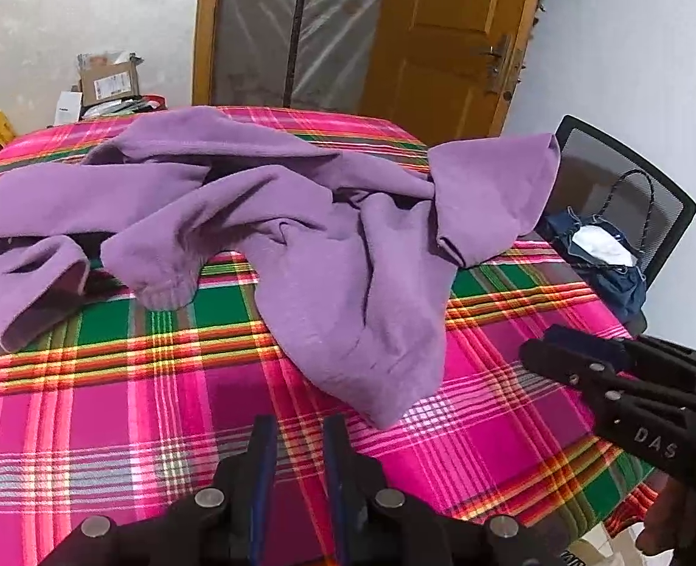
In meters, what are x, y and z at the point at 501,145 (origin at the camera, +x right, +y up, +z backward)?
(0.203, 0.182, -0.440)

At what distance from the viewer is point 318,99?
67.44 inches

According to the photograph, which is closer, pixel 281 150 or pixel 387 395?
pixel 387 395

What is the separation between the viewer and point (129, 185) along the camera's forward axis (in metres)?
0.213

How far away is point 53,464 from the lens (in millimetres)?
123

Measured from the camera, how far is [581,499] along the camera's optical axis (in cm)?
17.1

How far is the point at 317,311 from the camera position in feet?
0.712

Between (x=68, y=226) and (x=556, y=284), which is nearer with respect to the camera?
(x=68, y=226)

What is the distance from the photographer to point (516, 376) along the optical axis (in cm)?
24.2

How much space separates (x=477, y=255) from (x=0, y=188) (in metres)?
0.392

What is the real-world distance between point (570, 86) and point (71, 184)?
4.063 ft

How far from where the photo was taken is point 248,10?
1290 millimetres

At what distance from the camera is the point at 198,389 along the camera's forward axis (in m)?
0.183

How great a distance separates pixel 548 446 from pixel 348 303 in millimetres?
160

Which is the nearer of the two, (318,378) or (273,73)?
(318,378)

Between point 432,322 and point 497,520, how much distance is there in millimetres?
149

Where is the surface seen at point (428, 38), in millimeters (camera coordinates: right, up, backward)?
(316, 893, -1132)
